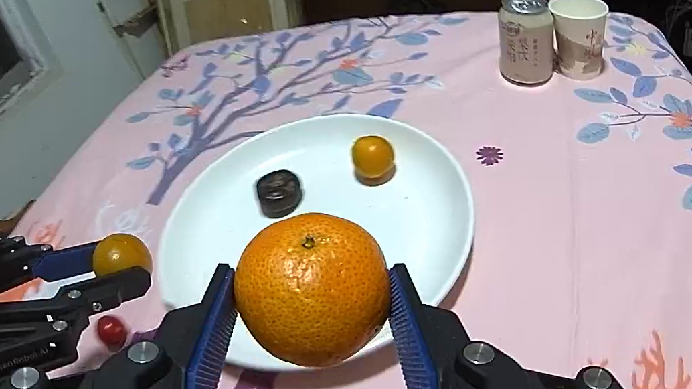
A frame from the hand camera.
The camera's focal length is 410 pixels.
> Bucketing x into two bins where bin 0 is the left half, which does the part of the pink cloth near <624, 247> fall in, column 1 or column 0?
1. column 0 2. column 1
2
> If someone said the large orange near <312, 274> is farther from the camera than the paper cup, would they be wrong or right?
1. wrong 2. right
1
> Bucketing x into two bins where bin 0 is the right half, which does the paper cup fall in, column 1 or column 0?
1. column 0 2. column 1
1
> From the camera's viewpoint, on which side of the paper cup is the large orange near <312, 274> located: right or left?
1. left 2. right
1
> If this scene were split into depth-ordered layers for compositing, would the layer for the paper cup sit below the layer for the large orange near <312, 274>?
1. yes 2. no
1
> Would the horizontal pixel coordinate of the centre be smaller than that of the pink cloth near <624, 247>?
1. no 2. yes
2
